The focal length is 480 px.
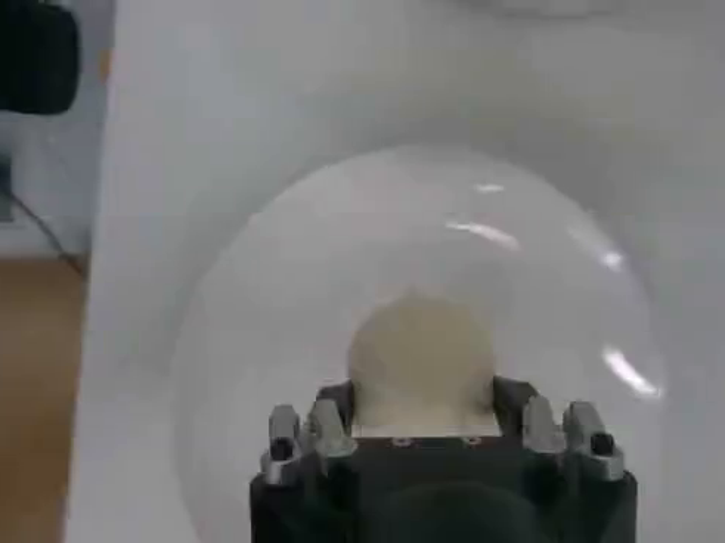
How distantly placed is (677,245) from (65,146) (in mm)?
851

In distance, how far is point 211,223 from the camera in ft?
0.98

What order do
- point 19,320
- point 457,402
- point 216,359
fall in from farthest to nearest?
point 19,320, point 216,359, point 457,402

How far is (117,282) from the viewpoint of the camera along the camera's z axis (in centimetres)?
29.5

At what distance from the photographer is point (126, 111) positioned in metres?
0.30

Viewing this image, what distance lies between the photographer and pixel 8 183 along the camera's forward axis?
2.605ft

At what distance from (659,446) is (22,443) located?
111.0 centimetres

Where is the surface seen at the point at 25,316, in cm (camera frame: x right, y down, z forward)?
(-65.2, 8.8, 98.1)

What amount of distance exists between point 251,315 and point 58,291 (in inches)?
34.61

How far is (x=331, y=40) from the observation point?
0.31 metres

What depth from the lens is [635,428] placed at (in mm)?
305

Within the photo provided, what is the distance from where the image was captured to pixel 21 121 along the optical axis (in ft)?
2.57

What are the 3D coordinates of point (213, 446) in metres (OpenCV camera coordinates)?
(-0.086, 0.102, 0.285)

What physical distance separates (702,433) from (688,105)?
0.23 meters

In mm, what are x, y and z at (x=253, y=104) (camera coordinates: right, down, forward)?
(-67, -104, 305)

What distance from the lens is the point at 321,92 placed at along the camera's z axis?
1.013 ft

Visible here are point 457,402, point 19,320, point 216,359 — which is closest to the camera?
point 457,402

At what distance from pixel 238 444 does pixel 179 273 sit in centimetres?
10.8

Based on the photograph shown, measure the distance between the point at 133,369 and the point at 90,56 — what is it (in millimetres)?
696

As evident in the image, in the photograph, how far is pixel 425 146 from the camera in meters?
0.29

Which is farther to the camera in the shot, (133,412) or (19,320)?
(19,320)

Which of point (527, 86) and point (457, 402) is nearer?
point (457, 402)
